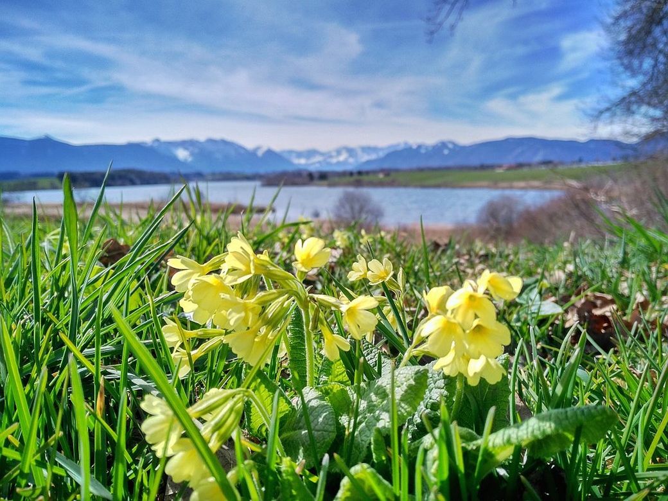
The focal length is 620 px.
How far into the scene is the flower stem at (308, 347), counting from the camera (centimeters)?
~29.1 centimeters.
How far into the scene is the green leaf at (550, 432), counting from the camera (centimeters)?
~28.5 centimeters.
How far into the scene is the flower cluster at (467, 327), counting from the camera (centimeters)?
~28.6 centimeters.
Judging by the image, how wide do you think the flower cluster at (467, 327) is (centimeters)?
~5.1 centimeters.
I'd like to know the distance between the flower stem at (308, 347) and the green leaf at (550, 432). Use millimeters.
~118 millimeters.
